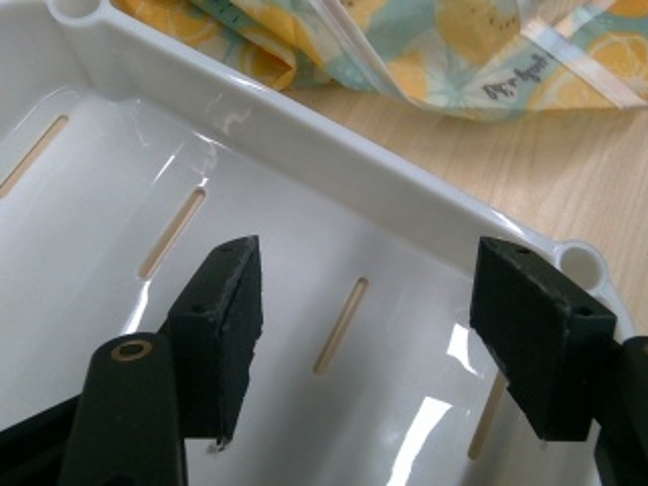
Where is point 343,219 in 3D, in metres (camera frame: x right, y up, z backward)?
(0.007, 0.008, -0.155)

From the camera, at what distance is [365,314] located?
0.147 metres

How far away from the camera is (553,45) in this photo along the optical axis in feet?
0.587

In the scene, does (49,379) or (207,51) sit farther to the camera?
(207,51)

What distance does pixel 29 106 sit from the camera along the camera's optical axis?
0.151 meters

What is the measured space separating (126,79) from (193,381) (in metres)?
0.120

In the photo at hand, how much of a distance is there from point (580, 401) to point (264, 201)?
11.1 cm

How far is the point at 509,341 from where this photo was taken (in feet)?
0.283

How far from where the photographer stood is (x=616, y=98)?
17.3 centimetres

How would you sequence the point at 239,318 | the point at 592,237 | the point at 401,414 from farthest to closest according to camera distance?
the point at 592,237, the point at 401,414, the point at 239,318

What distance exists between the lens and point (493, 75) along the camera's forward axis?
16.6 cm

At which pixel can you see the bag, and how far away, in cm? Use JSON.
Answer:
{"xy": [466, 51], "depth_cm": 16.4}

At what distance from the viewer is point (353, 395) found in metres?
0.140

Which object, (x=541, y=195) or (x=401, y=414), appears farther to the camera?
(x=541, y=195)

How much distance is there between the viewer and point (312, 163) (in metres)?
0.140

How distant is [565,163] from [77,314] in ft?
0.606

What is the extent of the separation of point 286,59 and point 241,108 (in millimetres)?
40

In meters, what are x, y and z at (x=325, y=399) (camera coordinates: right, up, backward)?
(0.000, -0.049, -0.138)
